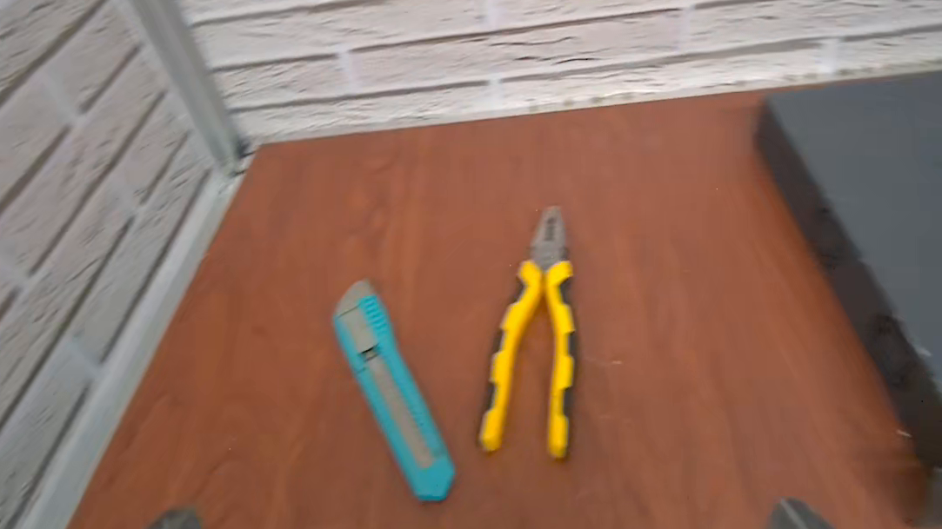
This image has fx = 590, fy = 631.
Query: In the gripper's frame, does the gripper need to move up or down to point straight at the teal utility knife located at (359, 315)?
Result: down
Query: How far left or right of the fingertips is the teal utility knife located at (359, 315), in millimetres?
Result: left by 88
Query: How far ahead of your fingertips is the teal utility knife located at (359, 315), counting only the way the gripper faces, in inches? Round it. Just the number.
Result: 10
